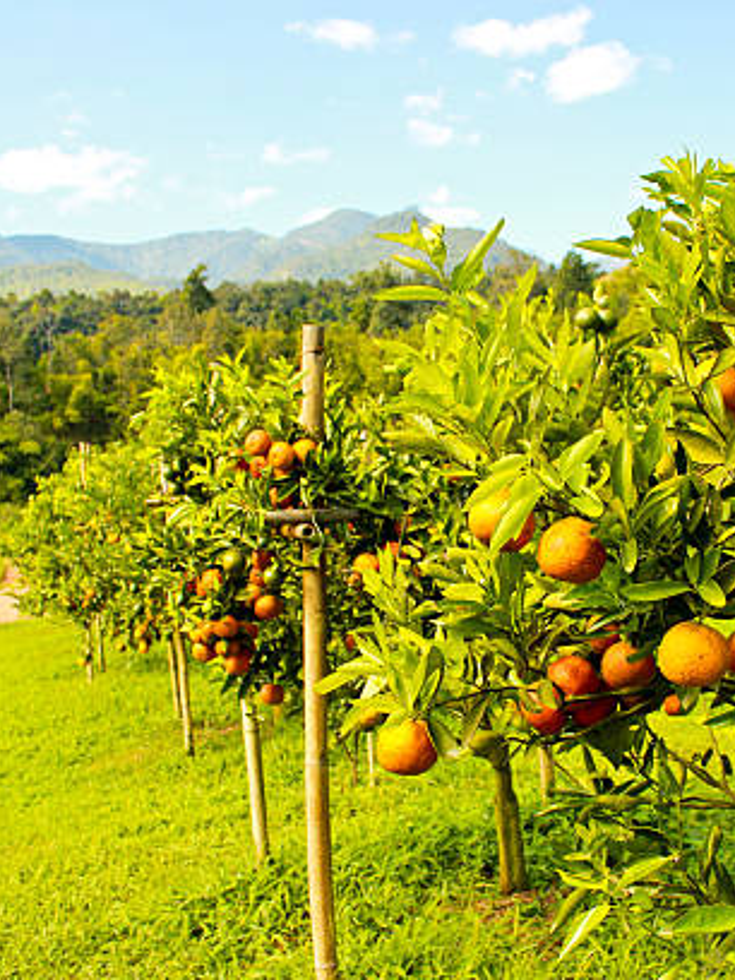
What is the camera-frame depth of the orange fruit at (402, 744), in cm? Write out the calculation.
Edges: (374, 750), (437, 750)
Real span parallel to the image plane ≈ 9.0 cm
Apparent span = 437 - 374 = 63 px
Focal length ≈ 910 px
Distance from the camera = focal length × real span / apparent span = 910 × 9.0 / 63 = 130.0 cm
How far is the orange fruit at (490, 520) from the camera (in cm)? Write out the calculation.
Edges: (478, 502), (521, 549)
Real span parallel to the image plane ≈ 7.9 cm
Apparent span = √((521 - 478)² + (549 - 502)²) = 64 px
Distance from the camera = focal length × real span / apparent span = 910 × 7.9 / 64 = 112.3 cm
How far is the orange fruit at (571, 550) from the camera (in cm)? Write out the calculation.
Edges: (536, 552), (606, 552)
Real span parallel to the image plane ≈ 8.3 cm
Apparent span = 606 - 536 = 70 px
Distance from the camera = focal length × real span / apparent span = 910 × 8.3 / 70 = 107.9 cm
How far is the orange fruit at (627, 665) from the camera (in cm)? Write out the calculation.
Edges: (599, 665), (655, 665)
Real span parallel to the image plane ≈ 7.4 cm
Apparent span = 655 - 599 = 56 px
Distance from the camera = focal length × real span / apparent span = 910 × 7.4 / 56 = 120.2 cm
